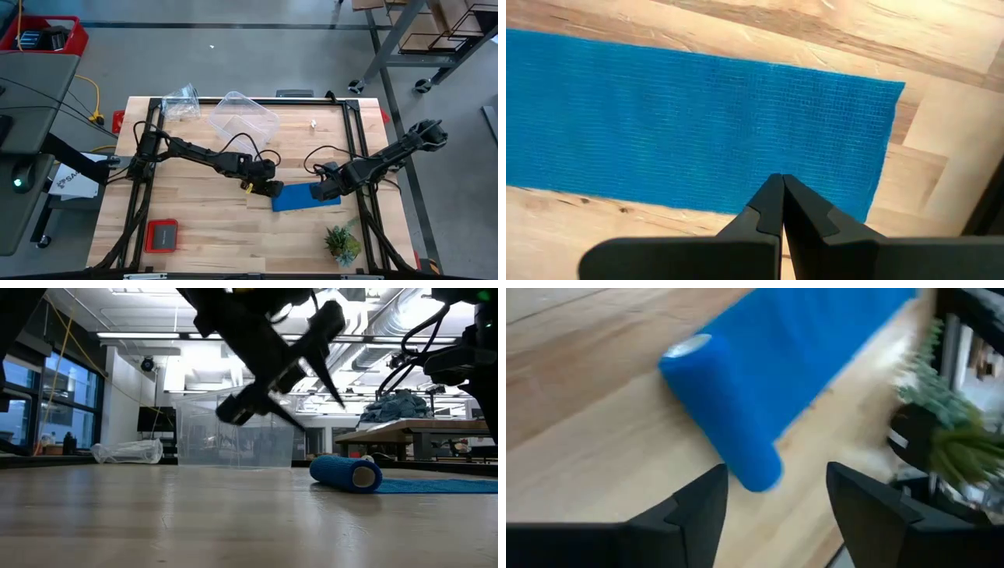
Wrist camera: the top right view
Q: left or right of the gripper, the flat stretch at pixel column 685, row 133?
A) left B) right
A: A
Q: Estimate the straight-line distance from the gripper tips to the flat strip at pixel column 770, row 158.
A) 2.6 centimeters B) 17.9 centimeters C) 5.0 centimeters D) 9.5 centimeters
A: C
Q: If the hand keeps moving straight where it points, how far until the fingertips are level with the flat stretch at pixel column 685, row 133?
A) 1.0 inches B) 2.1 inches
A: B
